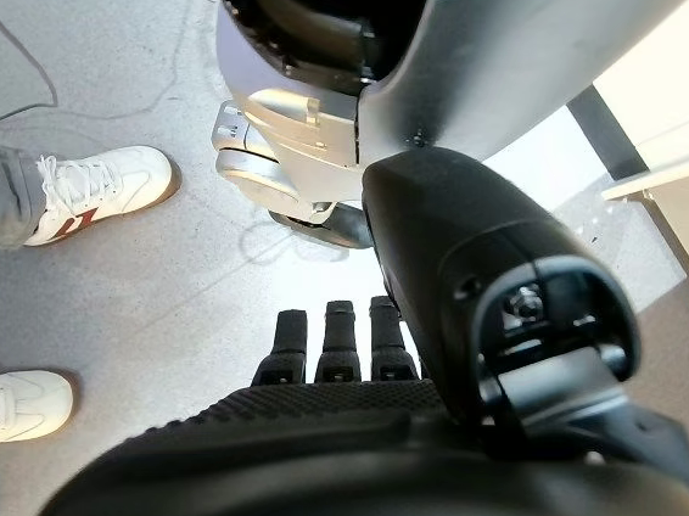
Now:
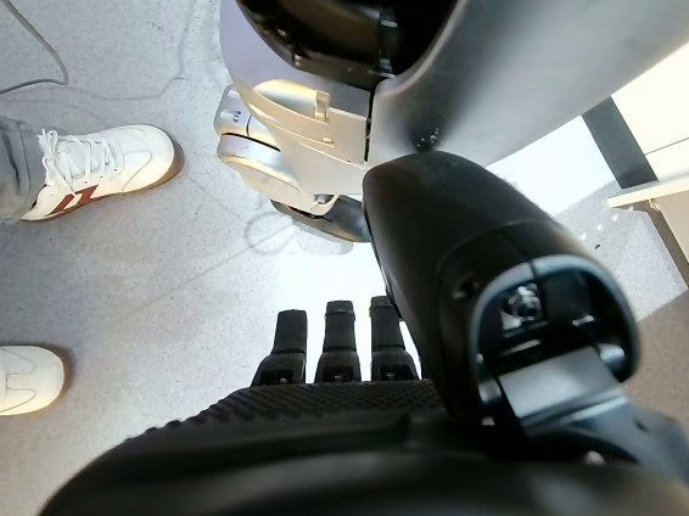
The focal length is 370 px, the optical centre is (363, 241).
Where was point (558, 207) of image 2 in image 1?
[553, 202]
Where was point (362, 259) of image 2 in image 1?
[361, 264]
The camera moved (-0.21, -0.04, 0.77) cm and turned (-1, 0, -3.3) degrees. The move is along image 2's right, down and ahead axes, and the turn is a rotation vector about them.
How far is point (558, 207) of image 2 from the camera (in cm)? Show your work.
In image 1: (553, 202)
Lens distortion: small
With the camera's turn undone = (553, 202) rotated by (1, 0, 3.3) degrees = (555, 206)
Disparity in x = 555 − 558 = -3 px, too small to triangulate
Estimated depth ≈ 82.3 cm
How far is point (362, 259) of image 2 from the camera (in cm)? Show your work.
In image 1: (361, 264)
Lens distortion: small
With the camera's turn undone = (361, 264) rotated by (1, 0, 3.3) degrees = (360, 257)
Disparity in x = 360 − 362 = -2 px, too small to triangulate
Estimated depth ≈ 85.0 cm
